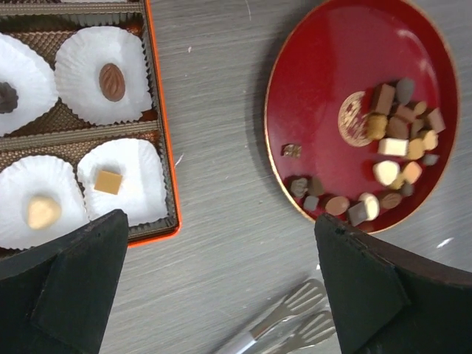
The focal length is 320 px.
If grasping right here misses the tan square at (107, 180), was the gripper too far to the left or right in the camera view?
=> right
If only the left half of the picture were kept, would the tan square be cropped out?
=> no
